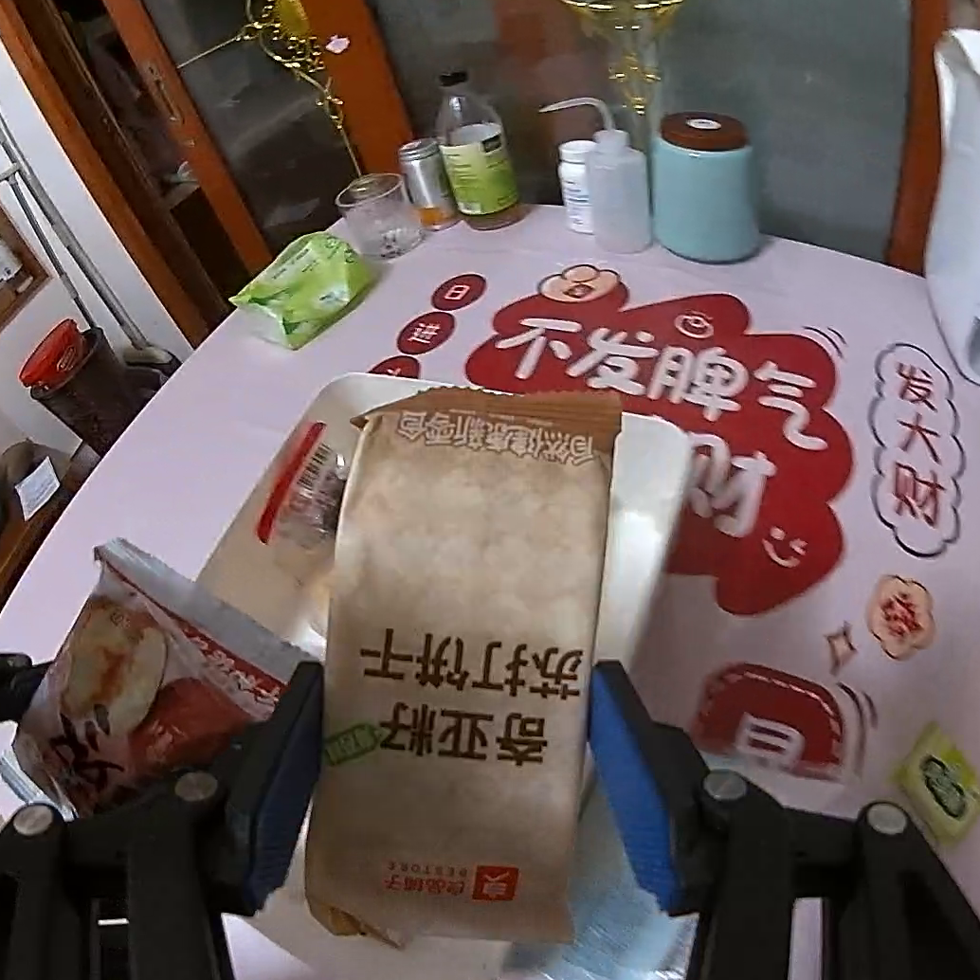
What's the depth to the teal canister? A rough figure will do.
43 cm
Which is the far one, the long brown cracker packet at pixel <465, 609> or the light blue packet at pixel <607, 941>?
the light blue packet
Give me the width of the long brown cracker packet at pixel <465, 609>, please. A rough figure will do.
5 cm
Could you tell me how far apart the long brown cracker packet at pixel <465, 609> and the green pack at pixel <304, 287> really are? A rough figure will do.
55 cm
